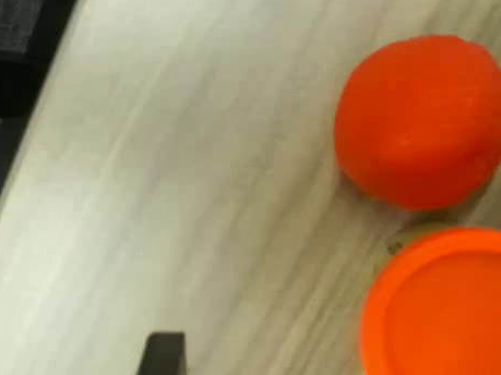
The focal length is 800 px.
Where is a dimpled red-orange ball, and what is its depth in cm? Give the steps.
Pixel: (425, 113)
Endpoints: (395, 204), (455, 37)
Size in pixels = sqrt((455 - 395)^2 + (204 - 37)^2) = 177 px
Actual size ≈ 4.3 cm
Distance = focal length * actual size / size in pixels = 800 * 4.3 / 177 = 19.4 cm
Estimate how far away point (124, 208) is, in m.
0.238
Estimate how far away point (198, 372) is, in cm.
24.7
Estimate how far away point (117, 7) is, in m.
0.227
